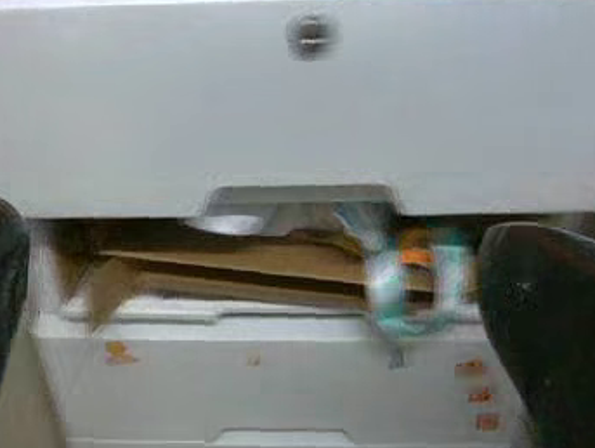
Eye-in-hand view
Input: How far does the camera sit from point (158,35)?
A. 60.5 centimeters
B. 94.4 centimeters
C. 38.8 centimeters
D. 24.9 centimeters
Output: C. 38.8 centimeters
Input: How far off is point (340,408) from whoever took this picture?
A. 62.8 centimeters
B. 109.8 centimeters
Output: A. 62.8 centimeters
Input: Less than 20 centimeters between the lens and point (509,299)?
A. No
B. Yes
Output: B. Yes
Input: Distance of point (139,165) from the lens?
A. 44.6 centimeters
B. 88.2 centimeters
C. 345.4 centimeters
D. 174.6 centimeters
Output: A. 44.6 centimeters
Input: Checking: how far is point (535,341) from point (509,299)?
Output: 0.7 centimeters
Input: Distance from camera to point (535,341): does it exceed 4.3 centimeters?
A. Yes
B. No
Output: A. Yes
